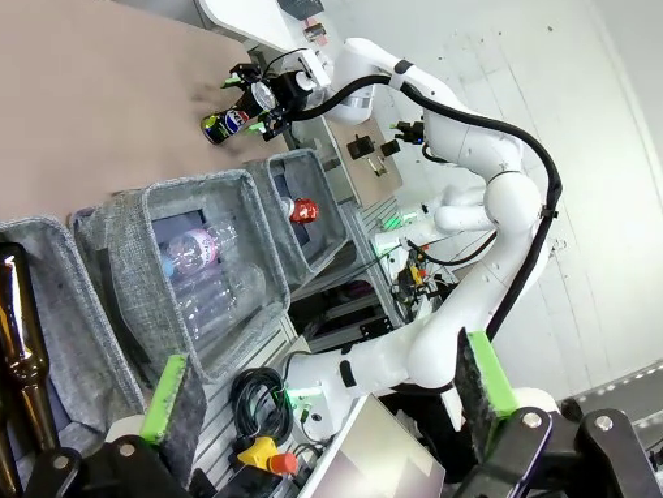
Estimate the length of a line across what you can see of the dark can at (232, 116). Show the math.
Physical size ≈ 13.9 cm
Edges: (205, 135), (270, 91)
Size in pixels = √((270 - 205)² + (135 - 91)²) = 78 px
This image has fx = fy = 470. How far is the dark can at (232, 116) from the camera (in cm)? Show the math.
Distance from the camera = focal length × physical size / size in pixels = 470 × 13.9 / 78 = 83.8 cm
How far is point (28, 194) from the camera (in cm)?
43.8
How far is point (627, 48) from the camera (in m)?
2.776
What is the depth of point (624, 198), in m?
3.063
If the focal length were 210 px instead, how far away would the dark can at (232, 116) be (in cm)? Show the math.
Distance from the camera = focal length × physical size / size in pixels = 210 × 13.9 / 78 = 37.4 cm
